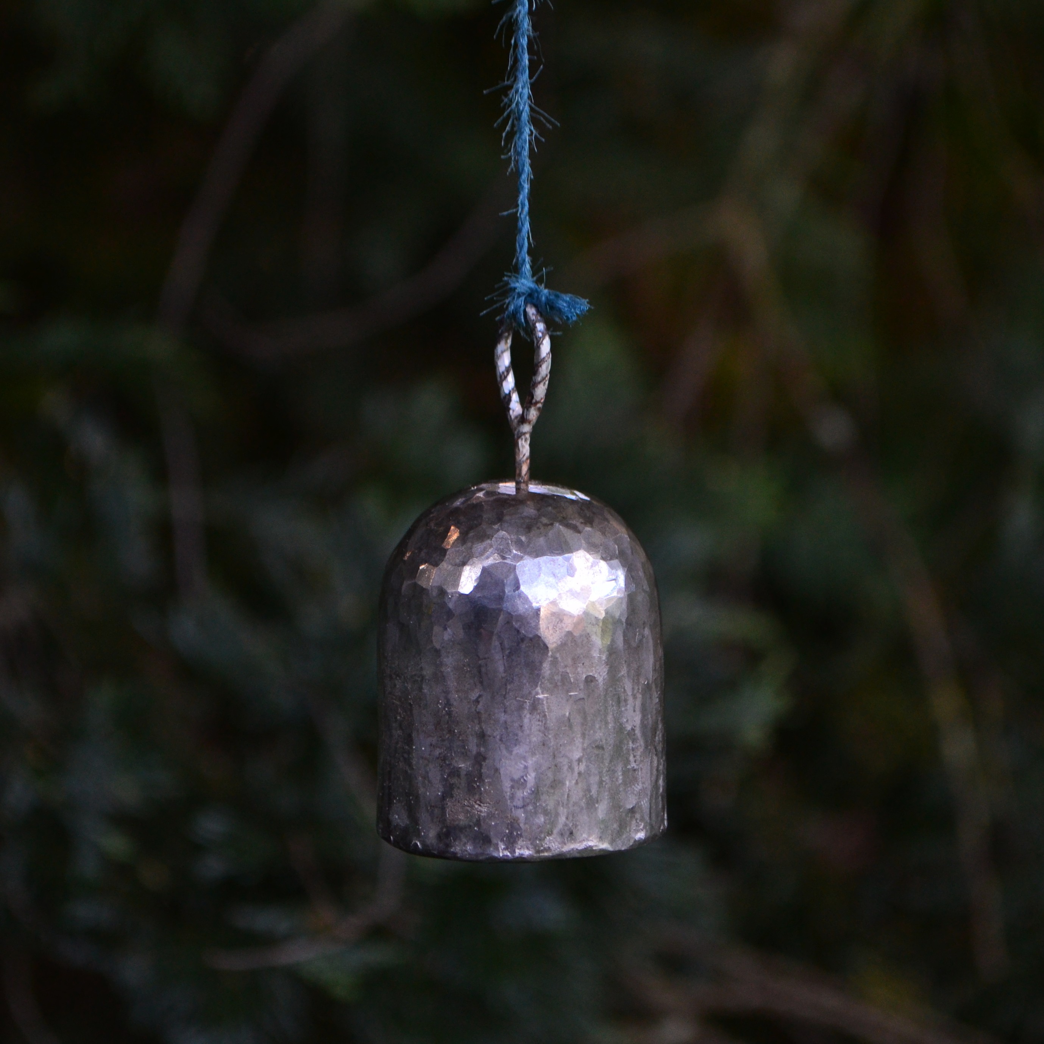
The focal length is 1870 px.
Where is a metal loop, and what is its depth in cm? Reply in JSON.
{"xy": [536, 388], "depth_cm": 38.8}
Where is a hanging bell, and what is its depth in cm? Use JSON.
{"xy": [519, 669], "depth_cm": 38.3}
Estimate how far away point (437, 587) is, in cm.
38.7
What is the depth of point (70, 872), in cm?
55.4
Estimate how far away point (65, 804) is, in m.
0.555
